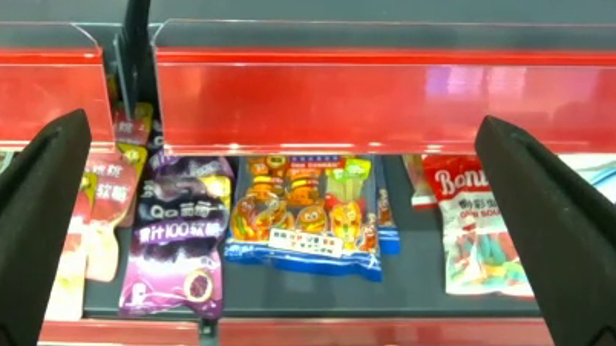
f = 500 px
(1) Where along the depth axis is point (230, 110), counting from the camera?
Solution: 6.9 inches
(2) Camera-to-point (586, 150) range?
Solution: 7.9 inches
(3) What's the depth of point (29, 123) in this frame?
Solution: 6.8 inches
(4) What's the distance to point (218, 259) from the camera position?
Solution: 20.4 inches
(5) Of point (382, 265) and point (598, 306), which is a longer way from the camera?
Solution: point (382, 265)
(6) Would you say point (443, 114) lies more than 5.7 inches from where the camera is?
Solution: yes
